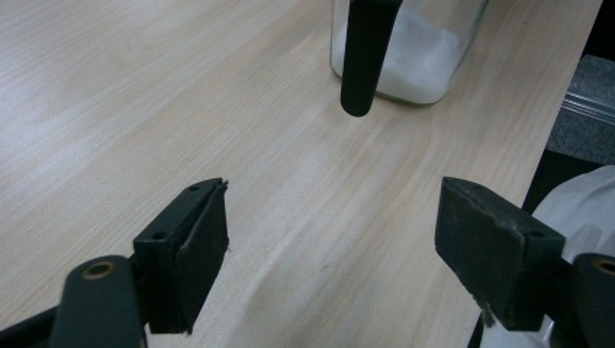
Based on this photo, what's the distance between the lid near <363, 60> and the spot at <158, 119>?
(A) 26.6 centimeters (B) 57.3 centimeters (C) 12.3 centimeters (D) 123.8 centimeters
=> (C)
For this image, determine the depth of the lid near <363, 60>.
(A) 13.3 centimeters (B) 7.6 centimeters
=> (A)
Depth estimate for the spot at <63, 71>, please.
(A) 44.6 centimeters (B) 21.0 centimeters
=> (B)
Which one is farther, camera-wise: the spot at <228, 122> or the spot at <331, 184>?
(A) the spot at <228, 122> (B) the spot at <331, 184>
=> (A)
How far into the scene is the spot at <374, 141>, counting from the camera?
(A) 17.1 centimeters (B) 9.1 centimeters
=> (A)
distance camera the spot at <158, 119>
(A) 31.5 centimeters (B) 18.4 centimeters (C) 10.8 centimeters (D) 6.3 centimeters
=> (B)
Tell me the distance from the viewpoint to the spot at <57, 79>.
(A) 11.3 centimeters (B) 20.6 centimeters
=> (B)
